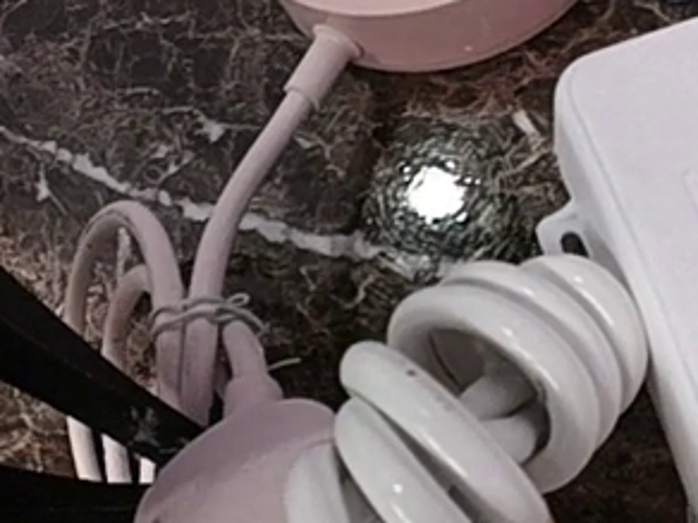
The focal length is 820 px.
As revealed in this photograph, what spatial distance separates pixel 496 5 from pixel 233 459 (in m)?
0.121

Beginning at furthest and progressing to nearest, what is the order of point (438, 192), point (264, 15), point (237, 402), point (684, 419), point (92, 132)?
1. point (92, 132)
2. point (264, 15)
3. point (438, 192)
4. point (237, 402)
5. point (684, 419)

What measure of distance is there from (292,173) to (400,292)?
0.048 metres

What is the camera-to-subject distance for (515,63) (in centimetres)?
20.6

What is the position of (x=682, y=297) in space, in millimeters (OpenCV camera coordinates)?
(44, 5, 101)

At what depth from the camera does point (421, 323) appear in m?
0.112

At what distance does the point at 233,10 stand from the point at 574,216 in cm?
16.1

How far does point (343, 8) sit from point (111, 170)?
0.105 m

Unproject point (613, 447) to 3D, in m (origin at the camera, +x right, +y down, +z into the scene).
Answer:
(0.060, 0.043, 0.177)

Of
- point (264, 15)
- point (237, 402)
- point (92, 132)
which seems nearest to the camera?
point (237, 402)

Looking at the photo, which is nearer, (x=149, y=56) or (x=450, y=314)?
(x=450, y=314)

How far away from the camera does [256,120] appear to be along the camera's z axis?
236 millimetres

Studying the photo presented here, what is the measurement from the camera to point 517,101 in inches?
8.03

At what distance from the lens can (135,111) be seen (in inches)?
10.15

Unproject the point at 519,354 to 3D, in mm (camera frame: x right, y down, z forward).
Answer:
(21, 12, 100)

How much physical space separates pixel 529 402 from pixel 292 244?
0.417 feet

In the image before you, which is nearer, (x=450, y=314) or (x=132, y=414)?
(x=450, y=314)

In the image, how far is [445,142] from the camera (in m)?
0.210

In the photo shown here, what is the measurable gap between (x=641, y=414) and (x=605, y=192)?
8.5 cm

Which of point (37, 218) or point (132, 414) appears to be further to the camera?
point (37, 218)

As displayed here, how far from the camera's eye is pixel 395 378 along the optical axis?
96mm

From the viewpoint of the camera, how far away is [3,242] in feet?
0.894

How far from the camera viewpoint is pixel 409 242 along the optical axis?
209 millimetres
